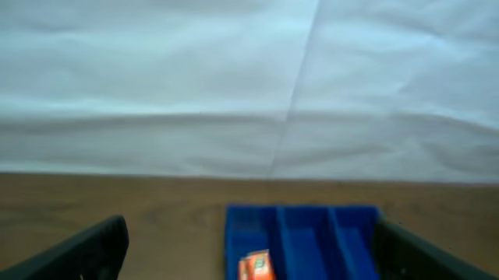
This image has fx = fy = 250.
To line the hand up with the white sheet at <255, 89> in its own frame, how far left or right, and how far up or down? 0.2 inches left, 1.5 inches down
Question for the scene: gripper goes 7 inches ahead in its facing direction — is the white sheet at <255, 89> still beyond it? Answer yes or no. yes
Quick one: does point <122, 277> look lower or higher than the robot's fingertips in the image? lower
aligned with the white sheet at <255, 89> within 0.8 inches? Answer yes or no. no
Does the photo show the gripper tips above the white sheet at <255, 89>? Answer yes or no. no
